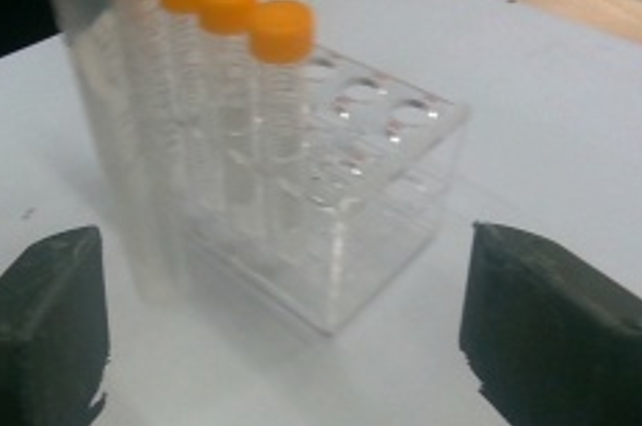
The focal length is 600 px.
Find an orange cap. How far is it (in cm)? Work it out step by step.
Position in the image: (280, 17)
Endpoints: (250, 31), (311, 31)
Size in the image = 311 - 250 = 61 px
Real size ~ 1.8 cm
Distance = focal length * real size / size in the image = 600 * 1.8 / 61 = 17.7 cm
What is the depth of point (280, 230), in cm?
24.7
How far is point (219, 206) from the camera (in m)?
0.271
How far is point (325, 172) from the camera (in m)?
0.214
